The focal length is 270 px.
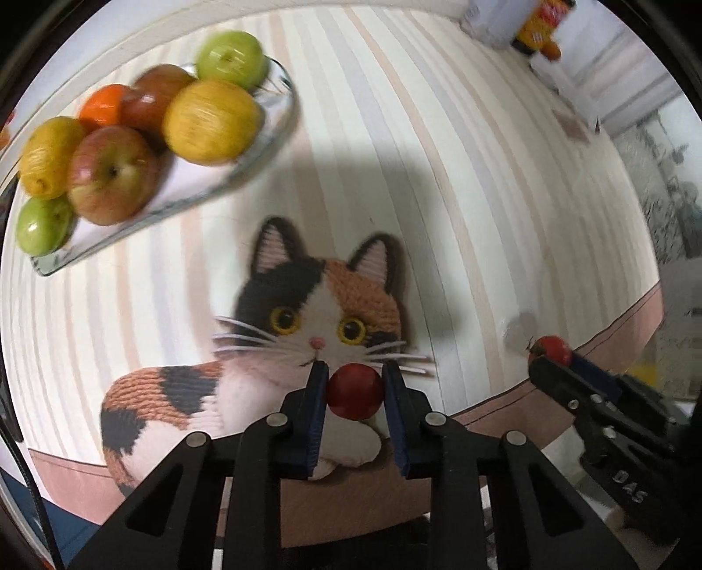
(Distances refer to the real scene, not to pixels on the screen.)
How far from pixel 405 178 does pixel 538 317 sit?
0.147 metres

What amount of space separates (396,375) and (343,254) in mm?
84

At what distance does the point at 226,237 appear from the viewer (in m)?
0.152

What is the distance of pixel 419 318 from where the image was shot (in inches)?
6.38

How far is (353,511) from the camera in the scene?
0.142m

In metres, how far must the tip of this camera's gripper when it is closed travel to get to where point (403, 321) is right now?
0.048

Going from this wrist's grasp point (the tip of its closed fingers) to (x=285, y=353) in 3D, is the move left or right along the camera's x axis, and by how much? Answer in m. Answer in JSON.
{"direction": "left", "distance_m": 0.039}

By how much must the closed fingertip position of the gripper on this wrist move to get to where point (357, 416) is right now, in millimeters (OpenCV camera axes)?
(2, 15, -25)

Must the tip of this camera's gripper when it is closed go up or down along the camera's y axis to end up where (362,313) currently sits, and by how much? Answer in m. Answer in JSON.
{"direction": "up", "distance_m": 0.026}

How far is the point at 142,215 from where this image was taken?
0.414ft

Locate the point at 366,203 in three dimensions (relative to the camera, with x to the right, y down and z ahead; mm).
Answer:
(9, -61, 166)

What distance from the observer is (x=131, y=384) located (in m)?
0.132

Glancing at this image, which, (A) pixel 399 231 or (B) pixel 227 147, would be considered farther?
(A) pixel 399 231

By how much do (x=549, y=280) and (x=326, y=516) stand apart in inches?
9.79

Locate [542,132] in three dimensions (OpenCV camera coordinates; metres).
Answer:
(0.217, -0.190, 0.205)

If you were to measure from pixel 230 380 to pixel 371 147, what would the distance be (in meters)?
0.181

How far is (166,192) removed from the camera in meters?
0.140

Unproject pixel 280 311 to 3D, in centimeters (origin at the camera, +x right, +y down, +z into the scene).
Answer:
(-4.2, 0.8, 15.2)

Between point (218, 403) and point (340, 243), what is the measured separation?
0.124 m

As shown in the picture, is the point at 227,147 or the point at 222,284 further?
the point at 222,284

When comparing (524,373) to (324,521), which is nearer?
(324,521)

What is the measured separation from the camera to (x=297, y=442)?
0.220ft

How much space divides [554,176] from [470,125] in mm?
107

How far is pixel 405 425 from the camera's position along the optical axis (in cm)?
7.4

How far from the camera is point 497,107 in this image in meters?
0.198

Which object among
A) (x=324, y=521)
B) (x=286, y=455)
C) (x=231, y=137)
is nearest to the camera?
(x=286, y=455)

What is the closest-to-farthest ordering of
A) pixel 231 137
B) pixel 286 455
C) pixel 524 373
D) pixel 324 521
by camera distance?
pixel 286 455 → pixel 231 137 → pixel 324 521 → pixel 524 373
